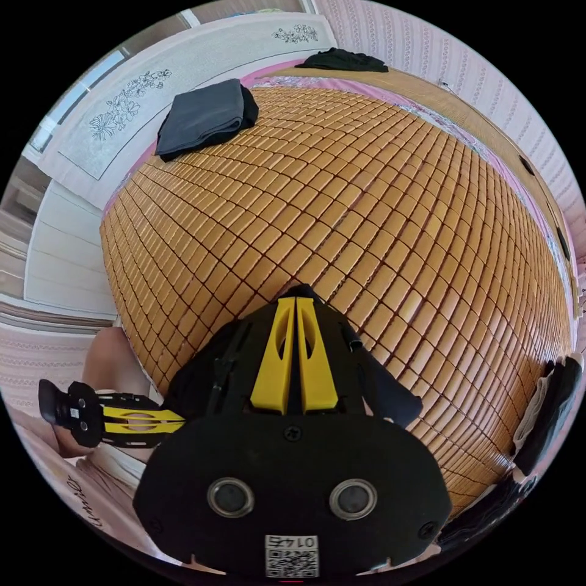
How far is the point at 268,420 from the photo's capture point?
1.85 inches

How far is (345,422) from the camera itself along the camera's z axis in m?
0.046

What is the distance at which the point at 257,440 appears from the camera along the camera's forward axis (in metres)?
0.041
